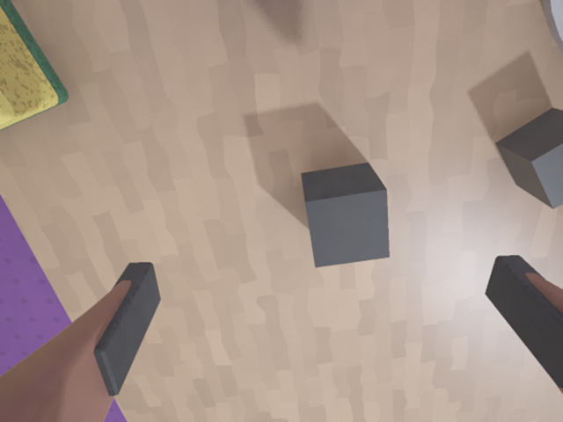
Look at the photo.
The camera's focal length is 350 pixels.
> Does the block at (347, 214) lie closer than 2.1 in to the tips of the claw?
Yes
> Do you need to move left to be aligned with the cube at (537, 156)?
No
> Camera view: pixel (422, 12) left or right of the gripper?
right
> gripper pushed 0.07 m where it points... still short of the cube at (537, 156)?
No
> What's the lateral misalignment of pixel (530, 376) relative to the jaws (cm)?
right 13.6
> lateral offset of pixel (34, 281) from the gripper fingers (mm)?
left 135
